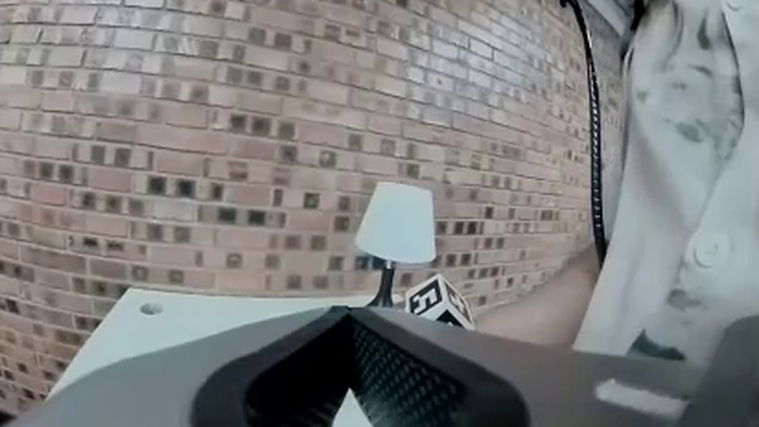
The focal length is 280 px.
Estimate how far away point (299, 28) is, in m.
0.715
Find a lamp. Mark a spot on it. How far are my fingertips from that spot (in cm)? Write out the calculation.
Where the fingertips would meet: pixel (359, 304), depth ≈ 11.0 cm
Lamp: pixel (397, 221), depth ≈ 66.9 cm
Forward = object depth − fingertip depth = 66.9 − 11.0 = 55.9 cm
Right of the fingertips ≈ 13.0 cm
Down from the fingertips ≈ 5.8 cm
Distance = √(forward² + right² + down²) = √(55.9² + 13.0² + 5.8²) = 57.7 cm
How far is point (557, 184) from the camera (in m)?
1.124
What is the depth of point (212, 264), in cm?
68.6
